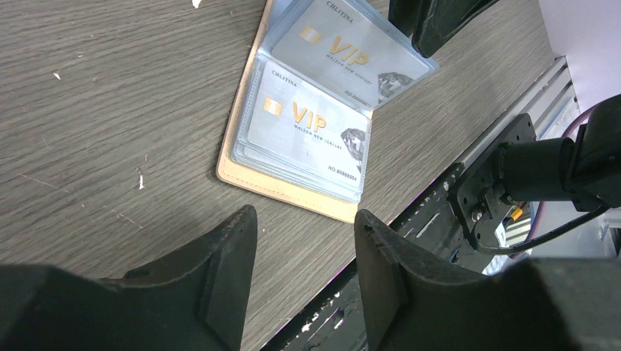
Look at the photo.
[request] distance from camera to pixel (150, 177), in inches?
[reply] That's 6.3 inches.
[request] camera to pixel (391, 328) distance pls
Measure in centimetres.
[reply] Roughly 8.0 centimetres from the viewpoint.
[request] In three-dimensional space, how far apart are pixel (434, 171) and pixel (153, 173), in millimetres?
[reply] ~233 millimetres
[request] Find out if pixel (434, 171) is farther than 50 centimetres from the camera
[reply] no
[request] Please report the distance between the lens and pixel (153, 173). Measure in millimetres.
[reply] Roughly 161 millimetres.
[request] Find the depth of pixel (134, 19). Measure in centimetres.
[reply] Pixel (134, 19) sits about 16.0 centimetres away.
